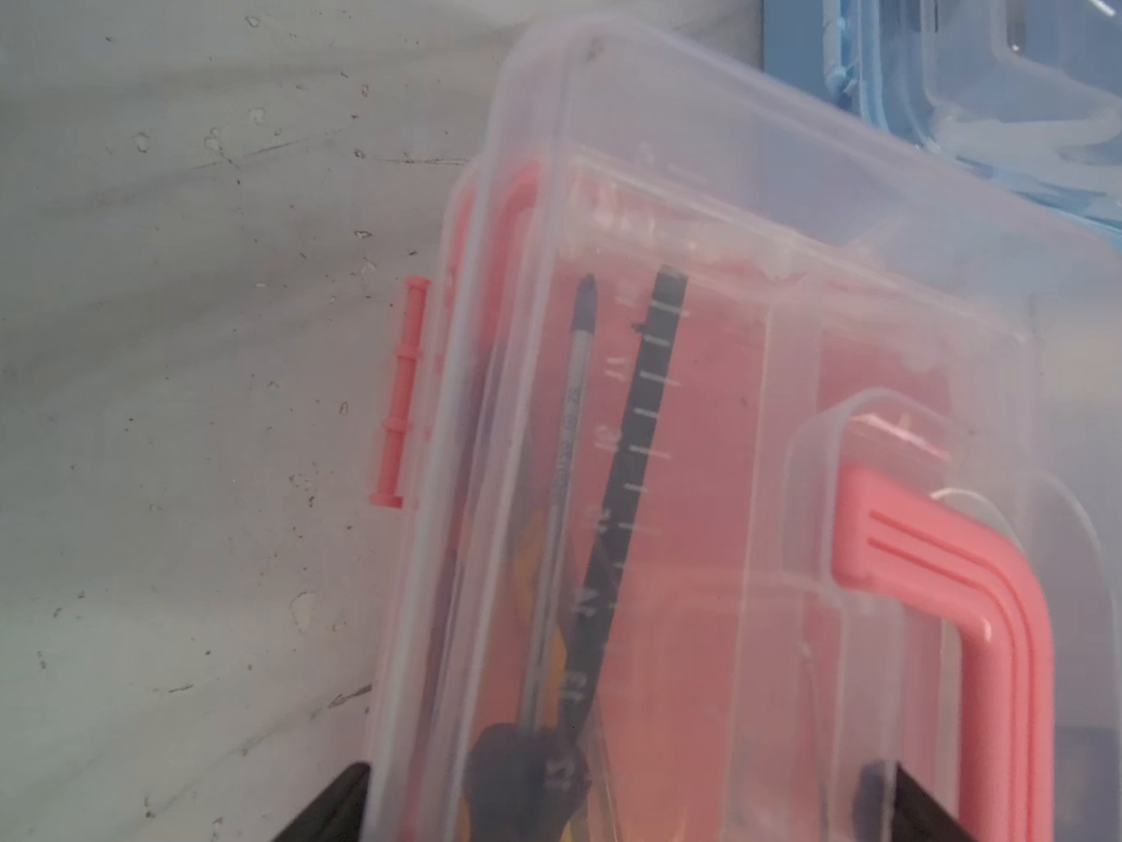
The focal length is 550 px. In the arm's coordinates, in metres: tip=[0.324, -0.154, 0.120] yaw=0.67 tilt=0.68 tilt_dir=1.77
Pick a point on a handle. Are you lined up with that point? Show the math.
Handle: pixel (983, 611)
Going straight down, the gripper lands at: (524, 674)
Gap right in the picture ≈ 0.056 m
Gap up in the picture ≈ 0.029 m
Picture right, in the arm's axes = (cos(yaw), sin(yaw)) = (cos(0.67), sin(0.67)) = (0.784, 0.621)
Picture up, in the arm's axes = (-sin(yaw), cos(yaw)) = (-0.621, 0.784)
Move = gap right × picture right + gap up × picture up = 0.056 × (0.784, 0.621) + 0.029 × (-0.621, 0.784) = (0.026, 0.058) m
New position = tip + move = (0.324, -0.154) + (0.026, 0.058) = (0.350, -0.096) m
Distance to move = √(0.026² + 0.058²) = 0.064 m
Lined up (within 0.02 m)? 0.064 ≥ 0.02, so no
